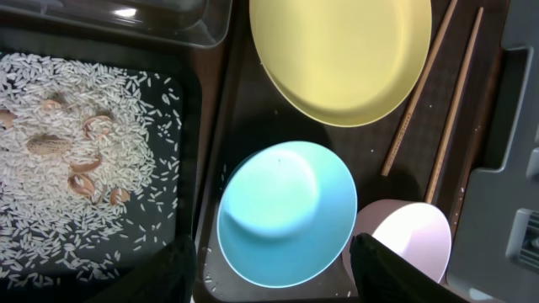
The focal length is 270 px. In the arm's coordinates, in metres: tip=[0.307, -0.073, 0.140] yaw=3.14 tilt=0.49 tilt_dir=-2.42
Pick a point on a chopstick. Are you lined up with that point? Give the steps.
Chopstick: pixel (442, 148)
Where the gripper would land: (206, 169)
Offset right in the image ≈ 0.270 m
Offset up in the image ≈ 0.008 m
Image right, in the arm's axes = (cos(yaw), sin(yaw)) = (cos(3.14), sin(3.14)) = (-1.000, 0.002)
Image up, in the arm's axes = (-sin(yaw), cos(yaw)) = (-0.002, -1.000)
Move = offset right × image right + offset up × image up = 0.270 × (-1.000, 0.002) + 0.008 × (-0.002, -1.000) = (-0.270, -0.007) m
Target = tip + move = (0.307, -0.073) + (-0.270, -0.007) = (0.037, -0.080) m
Length of the move = √((-0.270)² + (-0.007)²) = 0.270 m
Lined up (within 0.02 m)? 0.270 ≥ 0.02, so no
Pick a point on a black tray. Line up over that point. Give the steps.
Black tray: pixel (19, 40)
Where the gripper would land: (206, 169)
Offset right in the image ≈ -0.116 m
Offset up in the image ≈ 0.092 m
Image right, in the arm's axes = (cos(yaw), sin(yaw)) = (cos(3.14), sin(3.14)) = (-1.000, 0.002)
Image up, in the arm's axes = (-sin(yaw), cos(yaw)) = (-0.002, -1.000)
Move = offset right × image right + offset up × image up = -0.116 × (-1.000, 0.002) + 0.092 × (-0.002, -1.000) = (0.116, -0.092) m
Target = tip + move = (0.307, -0.073) + (0.116, -0.092) = (0.423, -0.165) m
Length of the move = √(0.116² + (-0.092)²) = 0.148 m
Lined up before moving (within 0.02 m)? 0.148 ≥ 0.02, so no
